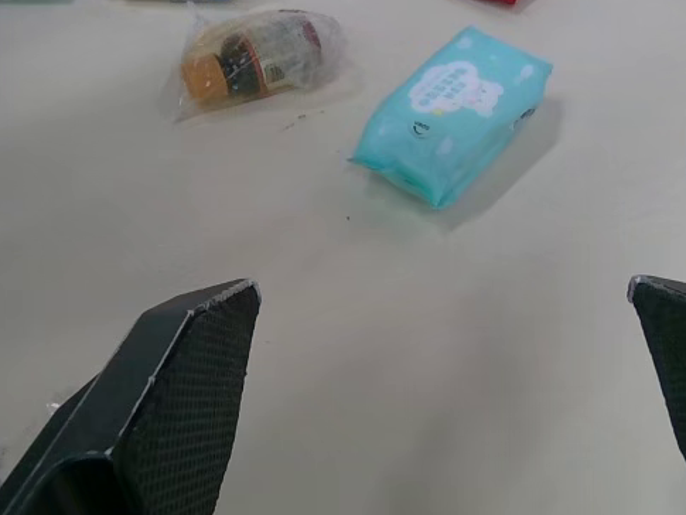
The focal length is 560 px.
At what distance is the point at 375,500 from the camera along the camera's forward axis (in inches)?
5.22

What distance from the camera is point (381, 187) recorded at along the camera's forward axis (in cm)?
21.4

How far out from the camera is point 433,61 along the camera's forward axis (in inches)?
9.19

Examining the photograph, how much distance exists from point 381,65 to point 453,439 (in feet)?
0.62

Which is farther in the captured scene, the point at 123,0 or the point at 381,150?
the point at 123,0

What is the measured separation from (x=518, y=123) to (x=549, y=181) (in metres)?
0.03

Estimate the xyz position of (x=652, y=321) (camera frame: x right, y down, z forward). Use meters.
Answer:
(0.054, 0.011, 0.091)

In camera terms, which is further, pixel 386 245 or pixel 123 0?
pixel 123 0

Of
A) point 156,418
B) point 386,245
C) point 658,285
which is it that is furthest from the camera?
point 386,245

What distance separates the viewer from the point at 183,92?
25.7 cm

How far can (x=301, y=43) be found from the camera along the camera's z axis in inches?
10.10

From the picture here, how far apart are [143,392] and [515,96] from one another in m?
0.21

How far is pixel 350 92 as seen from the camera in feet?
0.84

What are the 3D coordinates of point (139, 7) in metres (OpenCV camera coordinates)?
(-0.109, -0.135, 0.307)

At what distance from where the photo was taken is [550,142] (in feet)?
0.73

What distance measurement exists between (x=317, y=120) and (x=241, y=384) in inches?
6.69

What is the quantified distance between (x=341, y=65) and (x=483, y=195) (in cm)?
10.7

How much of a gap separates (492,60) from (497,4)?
0.09 m

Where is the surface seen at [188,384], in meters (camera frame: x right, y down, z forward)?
(-0.019, 0.016, 0.071)

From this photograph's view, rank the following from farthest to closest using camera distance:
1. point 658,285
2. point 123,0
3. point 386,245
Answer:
point 123,0, point 386,245, point 658,285

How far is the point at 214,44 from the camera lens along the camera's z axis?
256 mm

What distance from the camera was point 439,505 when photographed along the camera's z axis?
0.13m

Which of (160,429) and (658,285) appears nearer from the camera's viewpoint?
(160,429)
